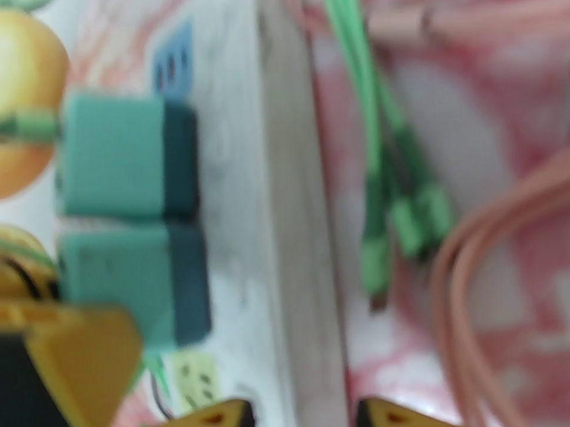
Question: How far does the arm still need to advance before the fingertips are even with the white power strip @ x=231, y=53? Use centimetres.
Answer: I'd say 7.0 centimetres.

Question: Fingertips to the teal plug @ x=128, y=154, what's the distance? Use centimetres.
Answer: I estimate 9.4 centimetres.

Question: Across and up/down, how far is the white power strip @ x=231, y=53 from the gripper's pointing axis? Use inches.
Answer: Shift 1.0 inches to the left and 3.2 inches up.

